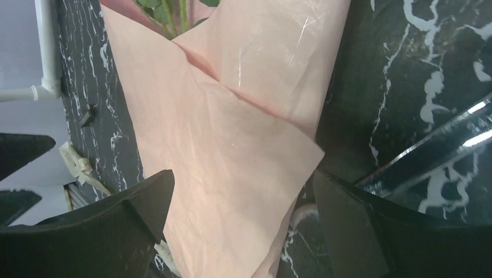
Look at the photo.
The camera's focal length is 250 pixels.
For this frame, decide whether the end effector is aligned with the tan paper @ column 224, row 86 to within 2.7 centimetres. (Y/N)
Y

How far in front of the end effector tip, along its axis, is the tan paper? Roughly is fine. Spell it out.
seven centimetres

